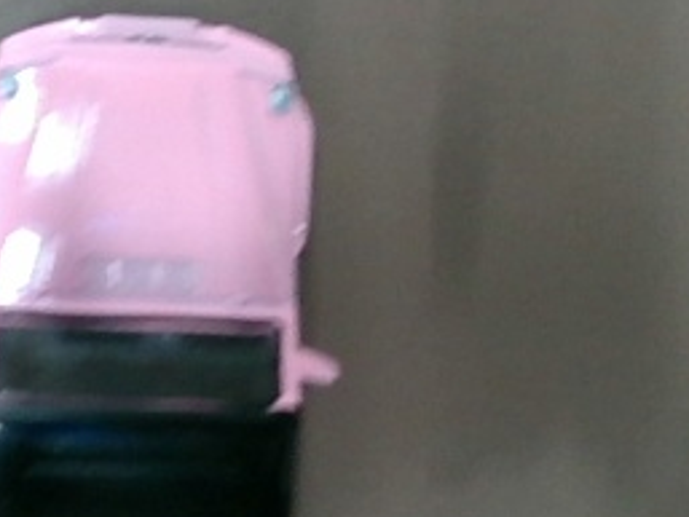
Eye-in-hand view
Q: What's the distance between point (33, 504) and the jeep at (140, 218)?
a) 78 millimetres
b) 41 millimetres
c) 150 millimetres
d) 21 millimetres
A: b
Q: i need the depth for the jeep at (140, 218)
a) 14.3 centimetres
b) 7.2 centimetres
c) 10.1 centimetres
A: a
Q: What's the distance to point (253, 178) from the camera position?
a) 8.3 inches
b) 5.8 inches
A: b
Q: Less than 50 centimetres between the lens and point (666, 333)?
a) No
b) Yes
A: b
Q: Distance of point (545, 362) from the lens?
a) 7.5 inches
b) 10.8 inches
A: a
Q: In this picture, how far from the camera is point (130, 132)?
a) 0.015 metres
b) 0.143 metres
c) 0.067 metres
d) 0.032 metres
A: b
